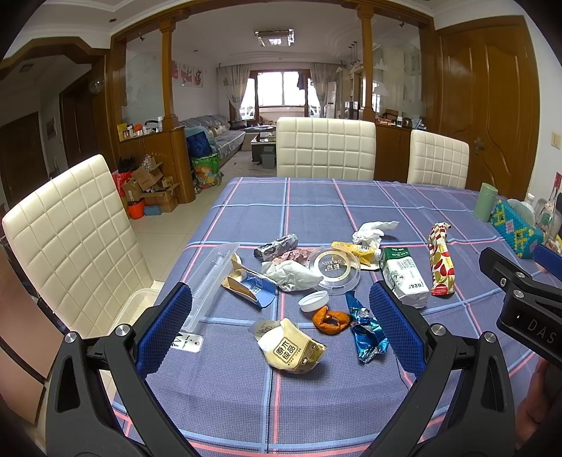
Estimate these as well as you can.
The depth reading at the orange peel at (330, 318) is 0.25 m.
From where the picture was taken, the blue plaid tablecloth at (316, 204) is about 0.54 m away.
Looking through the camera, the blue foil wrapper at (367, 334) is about 0.22 m away.
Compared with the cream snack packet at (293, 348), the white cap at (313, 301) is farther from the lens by 0.06 m.
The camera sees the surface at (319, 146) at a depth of 0.78 m.
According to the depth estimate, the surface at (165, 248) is 1.62 m from the camera.
